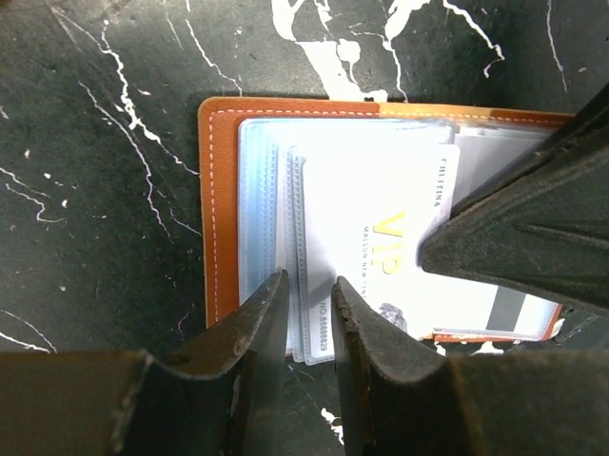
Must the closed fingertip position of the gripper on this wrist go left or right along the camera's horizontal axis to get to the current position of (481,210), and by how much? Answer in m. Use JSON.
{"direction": "right", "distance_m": 0.058}

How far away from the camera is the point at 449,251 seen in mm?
142

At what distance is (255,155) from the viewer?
5.19 inches

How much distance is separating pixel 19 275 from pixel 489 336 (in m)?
0.194

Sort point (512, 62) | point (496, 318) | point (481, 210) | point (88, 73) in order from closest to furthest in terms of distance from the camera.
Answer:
point (88, 73), point (481, 210), point (512, 62), point (496, 318)

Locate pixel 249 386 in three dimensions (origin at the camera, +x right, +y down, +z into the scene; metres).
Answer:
(-0.009, 0.027, 0.071)

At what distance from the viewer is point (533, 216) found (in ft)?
0.416

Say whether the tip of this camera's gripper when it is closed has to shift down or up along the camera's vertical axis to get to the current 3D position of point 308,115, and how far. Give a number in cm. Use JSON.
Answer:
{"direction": "up", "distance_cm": 5.6}

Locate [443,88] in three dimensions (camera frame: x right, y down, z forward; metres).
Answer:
(0.052, -0.052, 0.151)

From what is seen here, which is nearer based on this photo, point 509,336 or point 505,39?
point 505,39

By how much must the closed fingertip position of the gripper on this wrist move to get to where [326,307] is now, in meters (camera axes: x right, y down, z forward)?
(0.008, 0.011, 0.008)

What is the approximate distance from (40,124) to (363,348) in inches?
4.16

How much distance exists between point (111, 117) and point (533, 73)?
0.156m

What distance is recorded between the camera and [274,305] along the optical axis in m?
0.112

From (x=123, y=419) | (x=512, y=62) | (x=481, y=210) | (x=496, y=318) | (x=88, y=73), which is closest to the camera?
(x=123, y=419)

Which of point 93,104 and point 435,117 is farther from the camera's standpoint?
point 435,117

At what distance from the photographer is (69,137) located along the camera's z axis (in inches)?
4.67

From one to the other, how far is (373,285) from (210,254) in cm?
6.2

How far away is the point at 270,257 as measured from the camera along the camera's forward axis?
0.147m

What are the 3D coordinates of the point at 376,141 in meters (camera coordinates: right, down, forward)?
(0.024, -0.029, 0.137)

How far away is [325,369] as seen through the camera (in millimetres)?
188

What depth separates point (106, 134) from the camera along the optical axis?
12.1 cm

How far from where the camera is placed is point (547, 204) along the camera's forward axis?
12.4 centimetres

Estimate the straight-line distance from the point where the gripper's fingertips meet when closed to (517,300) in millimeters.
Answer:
103

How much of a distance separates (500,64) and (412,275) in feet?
0.288
